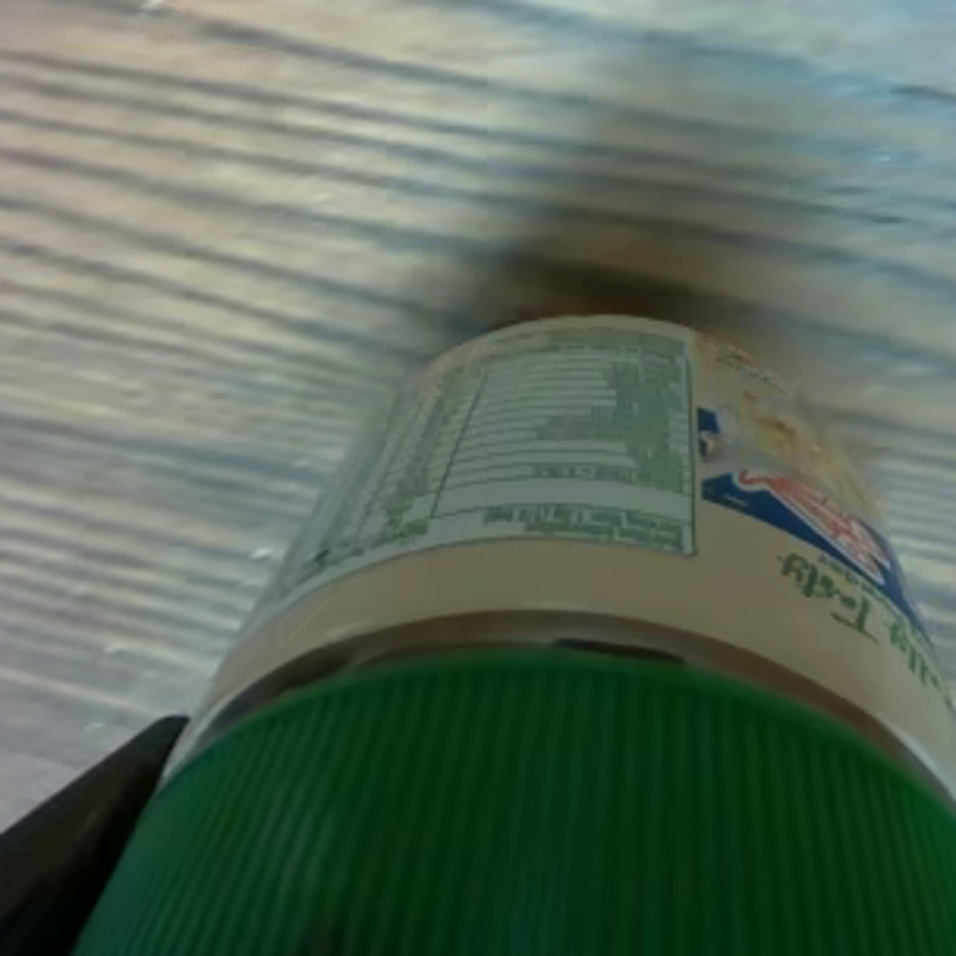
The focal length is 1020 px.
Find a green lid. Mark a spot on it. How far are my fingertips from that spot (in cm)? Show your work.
Where the fingertips would meet: pixel (577, 779), depth ~ 9.5 cm
Green lid: pixel (564, 812), depth ~ 5.6 cm
Forward = object depth - fingertip depth = 5.6 - 9.5 = -3.9 cm
Right of the fingertips ~ -0.1 cm
Down from the fingertips ~ -1.2 cm
Straight-line distance = sqrt(forward**2 + right**2 + down**2) = sqrt((-3.9)**2 + (-0.1)**2 + (-1.2)**2) = 4.1 cm
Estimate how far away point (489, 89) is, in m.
0.131
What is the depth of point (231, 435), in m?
0.143
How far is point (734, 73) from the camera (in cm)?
12.7
